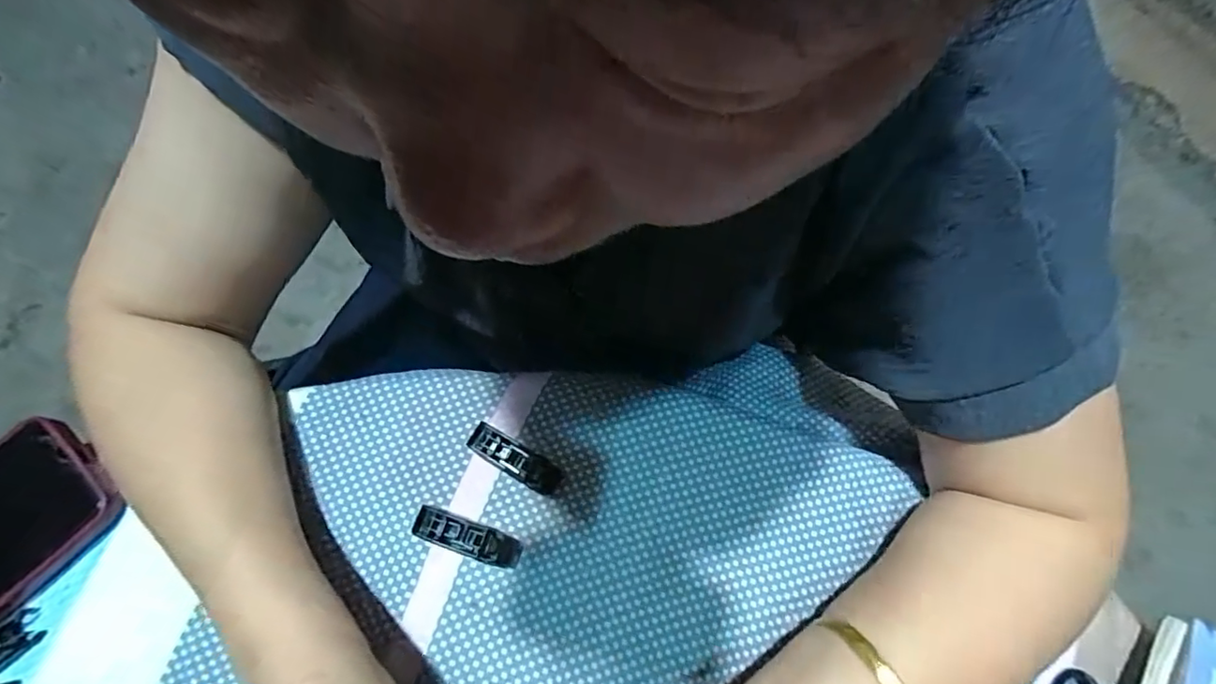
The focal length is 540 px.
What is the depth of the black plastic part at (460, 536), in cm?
29.4
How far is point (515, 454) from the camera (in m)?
0.30
